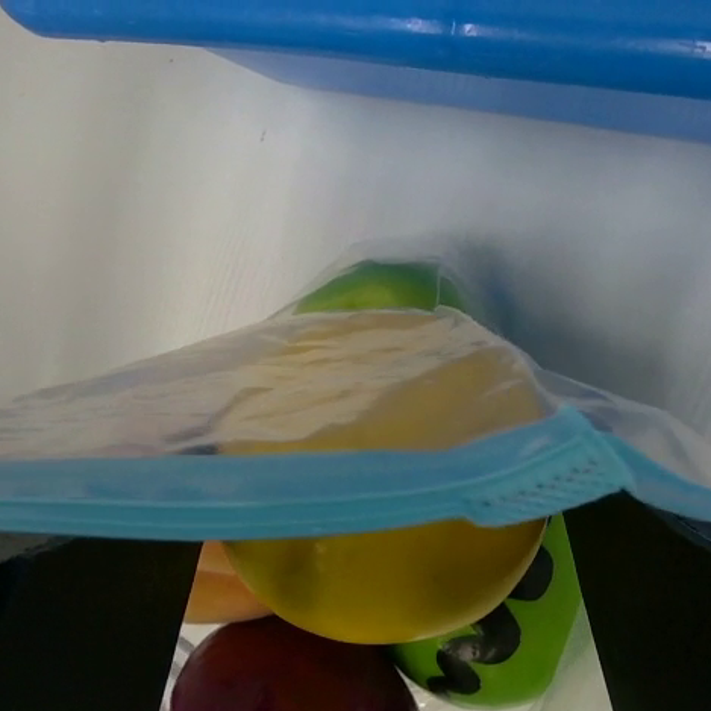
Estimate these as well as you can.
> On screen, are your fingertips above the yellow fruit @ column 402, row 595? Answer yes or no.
Yes.
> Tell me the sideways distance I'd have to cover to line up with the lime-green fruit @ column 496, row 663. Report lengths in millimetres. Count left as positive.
-31
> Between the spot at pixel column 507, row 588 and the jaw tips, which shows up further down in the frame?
The spot at pixel column 507, row 588.
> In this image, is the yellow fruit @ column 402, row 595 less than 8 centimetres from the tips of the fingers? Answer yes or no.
Yes.
